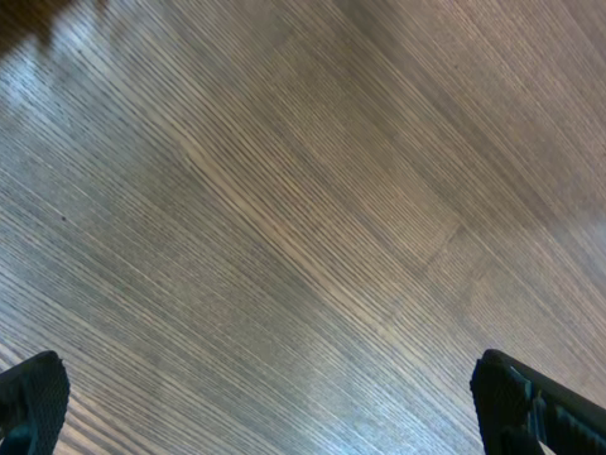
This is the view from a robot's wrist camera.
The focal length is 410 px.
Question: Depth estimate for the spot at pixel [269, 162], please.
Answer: 232 mm

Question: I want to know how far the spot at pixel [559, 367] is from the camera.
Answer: 317 mm

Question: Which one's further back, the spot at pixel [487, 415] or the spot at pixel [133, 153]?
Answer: the spot at pixel [133, 153]

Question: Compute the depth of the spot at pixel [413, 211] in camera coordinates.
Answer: 268 mm

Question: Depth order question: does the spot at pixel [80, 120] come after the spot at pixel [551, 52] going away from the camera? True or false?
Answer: false

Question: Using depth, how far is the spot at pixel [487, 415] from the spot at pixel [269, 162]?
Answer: 170 mm

